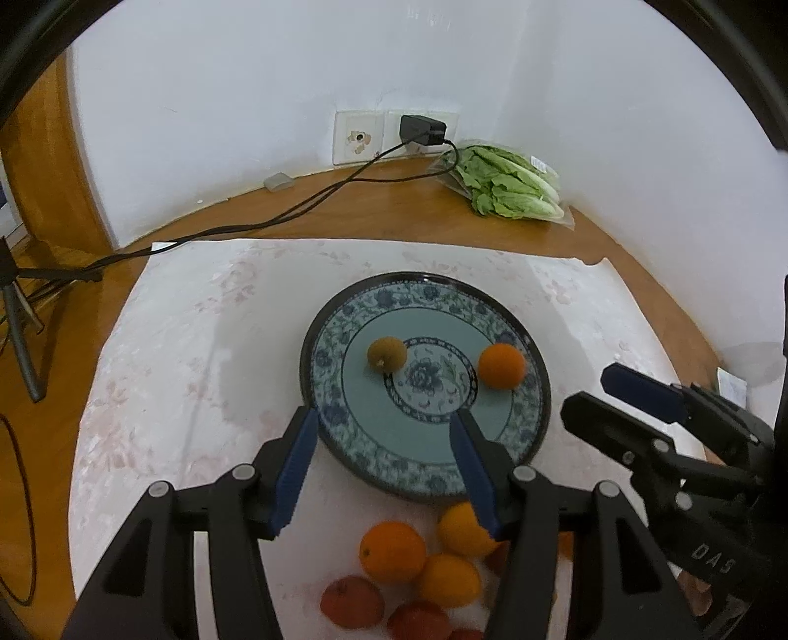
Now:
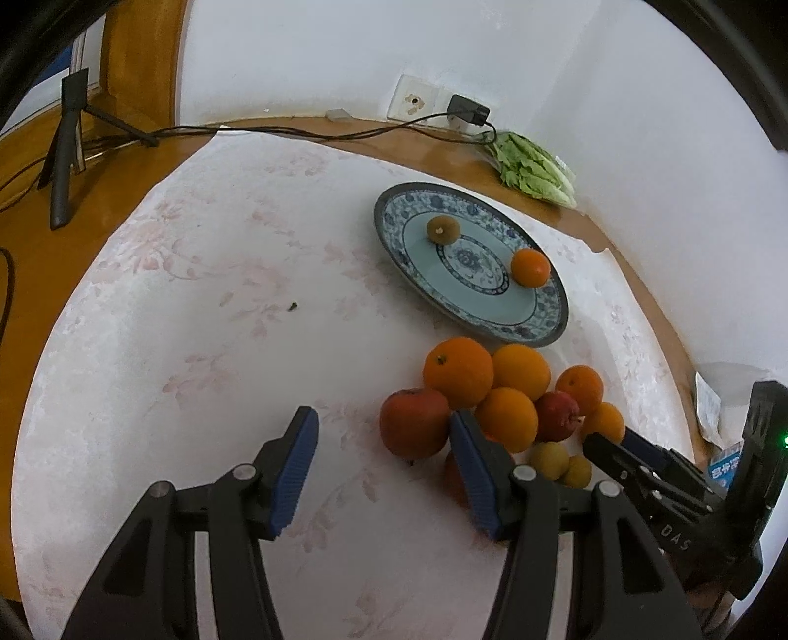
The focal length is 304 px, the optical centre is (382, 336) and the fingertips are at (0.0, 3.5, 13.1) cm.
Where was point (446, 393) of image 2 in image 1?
[379, 580]
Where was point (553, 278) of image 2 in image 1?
[534, 362]
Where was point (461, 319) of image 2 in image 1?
[404, 486]
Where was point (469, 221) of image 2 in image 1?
[427, 310]
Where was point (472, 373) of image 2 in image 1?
[399, 564]
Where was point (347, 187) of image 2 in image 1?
[284, 307]
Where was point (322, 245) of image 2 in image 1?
[258, 414]
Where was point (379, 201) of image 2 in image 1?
[308, 339]
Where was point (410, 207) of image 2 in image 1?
[351, 322]
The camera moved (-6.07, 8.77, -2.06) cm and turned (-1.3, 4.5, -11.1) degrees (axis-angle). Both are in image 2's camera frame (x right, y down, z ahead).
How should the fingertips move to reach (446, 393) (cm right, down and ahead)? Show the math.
Same point in image 1: (379, 580)
Lens distortion: too large to triangulate
Estimated depth ≈ 13.4 cm
Right of the camera = (x - centre x) * depth / focal length = (446 - 382) * 13.4 / 304 = 2.8 cm
Down from the camera = (y - centre y) * depth / focal length = (393 - 336) * 13.4 / 304 = 2.5 cm
From the fingertips = (right, down, depth) - fingertips = (2.8, 2.5, 13.4) - (0.0, 3.5, 13.1) = (2.8, -1.0, 0.3) cm
Between the fingers? maybe
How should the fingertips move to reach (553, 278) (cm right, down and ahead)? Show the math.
Same point in image 1: (534, 362)
Lens distortion: too large to triangulate
Estimated depth ≈ 24.1 cm
Right of the camera ≈ 15.6 cm
Down from the camera ≈ -5.3 cm
From the fingertips = (right, down, depth) - fingertips = (15.6, -5.3, 24.1) - (0.0, 3.5, 13.1) = (15.6, -8.8, 11.0) cm
Between the fingers? no
